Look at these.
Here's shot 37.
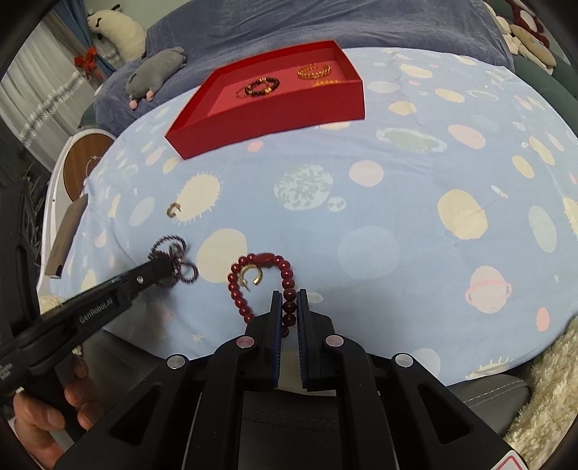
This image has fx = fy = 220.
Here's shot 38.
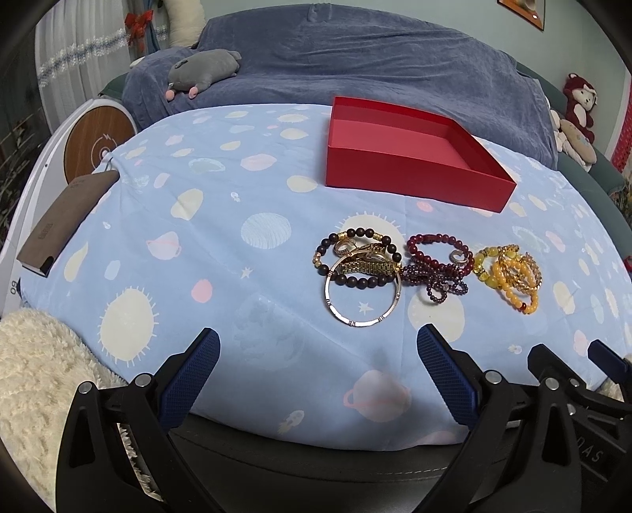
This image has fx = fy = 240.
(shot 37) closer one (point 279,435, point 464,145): point 279,435
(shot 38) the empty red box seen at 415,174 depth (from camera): 23.6 cm
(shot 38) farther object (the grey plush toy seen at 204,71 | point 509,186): the grey plush toy seen at 204,71
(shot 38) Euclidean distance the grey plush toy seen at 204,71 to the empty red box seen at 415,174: 114.7 cm
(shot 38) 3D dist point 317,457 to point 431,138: 50.0 cm
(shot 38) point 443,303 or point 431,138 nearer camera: point 443,303
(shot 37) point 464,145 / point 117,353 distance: 43.0 cm
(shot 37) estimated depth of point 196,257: 18.7 cm
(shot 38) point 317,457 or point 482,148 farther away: point 482,148
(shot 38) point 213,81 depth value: 87.9 cm
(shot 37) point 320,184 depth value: 18.4 cm
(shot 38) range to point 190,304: 16.4 cm
